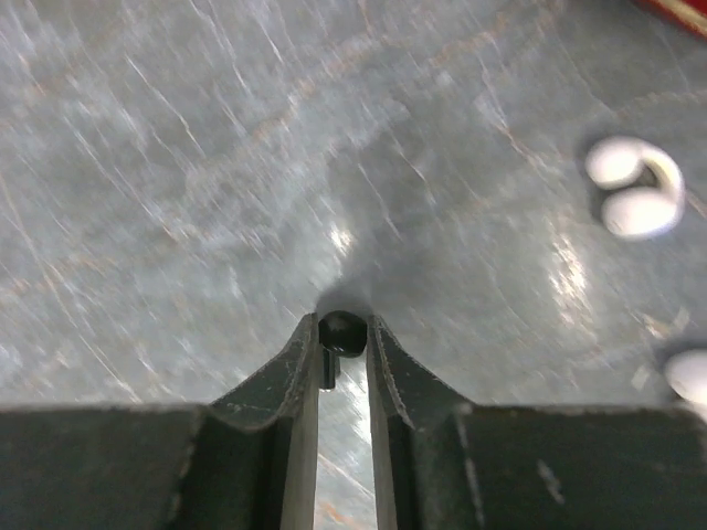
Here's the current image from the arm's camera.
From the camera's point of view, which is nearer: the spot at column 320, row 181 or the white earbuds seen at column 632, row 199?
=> The white earbuds seen at column 632, row 199
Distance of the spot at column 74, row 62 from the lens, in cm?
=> Approx. 15.2 centimetres
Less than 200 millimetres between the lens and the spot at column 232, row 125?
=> Yes
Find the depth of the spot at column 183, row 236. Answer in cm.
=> Approx. 16.0 centimetres
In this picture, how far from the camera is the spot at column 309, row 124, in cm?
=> Approx. 14.1 centimetres
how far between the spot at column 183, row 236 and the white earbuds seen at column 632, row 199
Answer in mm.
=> Approx. 146 millimetres
